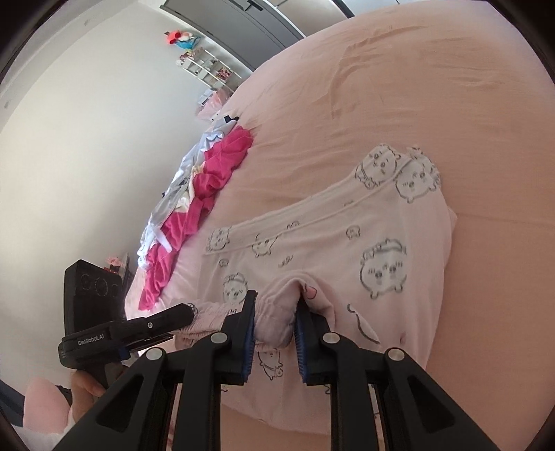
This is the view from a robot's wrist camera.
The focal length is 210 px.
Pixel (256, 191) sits 29.6 cm from the camera.
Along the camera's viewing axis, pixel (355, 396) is 4.7 cm out.
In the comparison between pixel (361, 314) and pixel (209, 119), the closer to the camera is pixel (361, 314).
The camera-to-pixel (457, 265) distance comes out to 10.1 cm.
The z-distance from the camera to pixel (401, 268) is 12.1 cm.
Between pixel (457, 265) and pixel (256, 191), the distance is 25.7 cm.
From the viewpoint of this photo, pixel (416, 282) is 11.0 cm away.
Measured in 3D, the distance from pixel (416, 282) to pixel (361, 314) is 4.1 cm.
